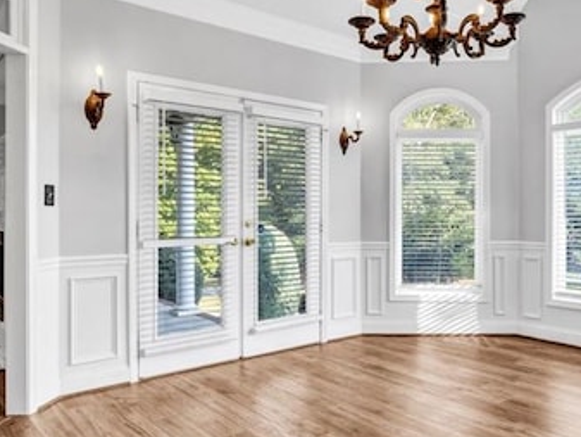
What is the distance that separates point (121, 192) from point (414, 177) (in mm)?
2843

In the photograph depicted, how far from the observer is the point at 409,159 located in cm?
560

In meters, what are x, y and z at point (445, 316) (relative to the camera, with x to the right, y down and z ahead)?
(1.60, 1.01, 5.43)

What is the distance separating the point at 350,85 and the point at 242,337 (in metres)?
2.70

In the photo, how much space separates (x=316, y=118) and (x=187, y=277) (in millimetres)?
1925

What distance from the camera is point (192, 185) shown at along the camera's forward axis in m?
4.61

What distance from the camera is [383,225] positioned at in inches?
220

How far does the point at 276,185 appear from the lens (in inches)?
200

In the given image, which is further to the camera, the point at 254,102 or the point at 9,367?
the point at 254,102

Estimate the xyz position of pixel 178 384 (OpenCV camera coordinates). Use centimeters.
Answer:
(-80, 123, 425)

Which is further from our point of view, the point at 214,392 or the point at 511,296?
the point at 511,296

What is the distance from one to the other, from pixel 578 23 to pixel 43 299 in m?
4.91

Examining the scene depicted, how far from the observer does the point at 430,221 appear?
18.2 feet

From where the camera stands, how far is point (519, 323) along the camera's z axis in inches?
206

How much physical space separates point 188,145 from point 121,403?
1.97 meters

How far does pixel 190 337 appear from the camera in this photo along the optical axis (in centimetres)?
460

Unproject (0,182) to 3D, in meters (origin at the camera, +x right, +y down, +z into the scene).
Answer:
(-2.56, -0.33, 5.40)

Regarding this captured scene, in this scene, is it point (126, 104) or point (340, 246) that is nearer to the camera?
point (126, 104)

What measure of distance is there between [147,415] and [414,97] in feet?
12.4

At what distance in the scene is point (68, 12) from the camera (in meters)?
4.05

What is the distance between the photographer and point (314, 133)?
5.31m
